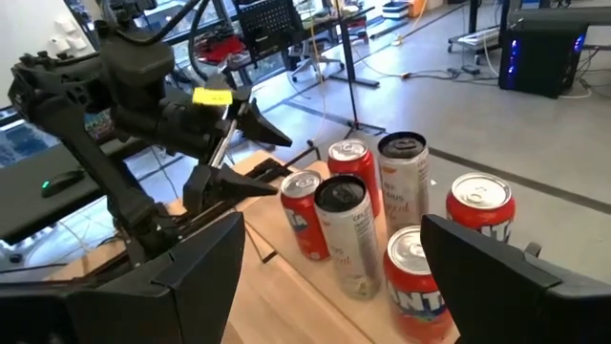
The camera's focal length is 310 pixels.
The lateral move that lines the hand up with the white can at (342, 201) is nineteen millimetres to the right.
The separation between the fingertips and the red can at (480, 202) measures two hundred fifty millimetres.
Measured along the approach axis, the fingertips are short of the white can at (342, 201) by one hundred seventy-nine millimetres.
